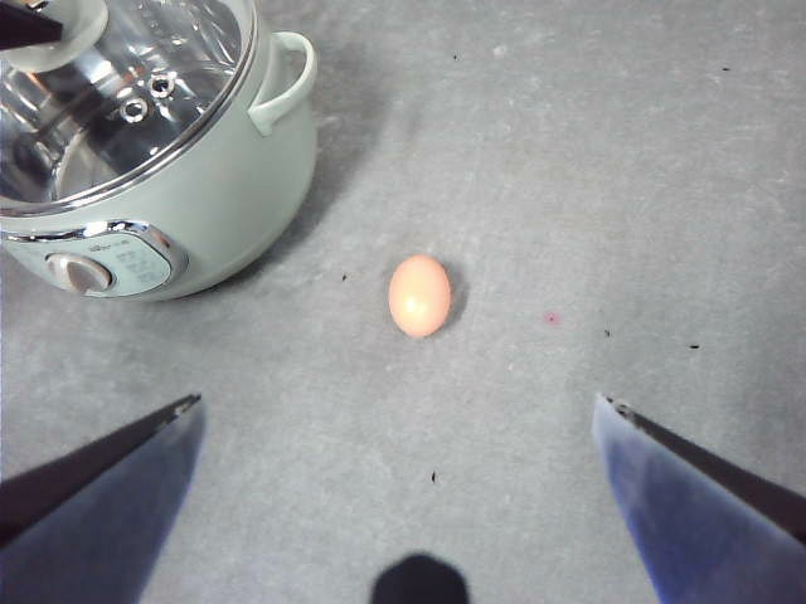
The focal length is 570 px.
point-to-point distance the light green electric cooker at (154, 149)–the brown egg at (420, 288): 25.5 cm
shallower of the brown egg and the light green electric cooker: the brown egg
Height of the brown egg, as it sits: 3.7 cm
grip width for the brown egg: 4.2 cm
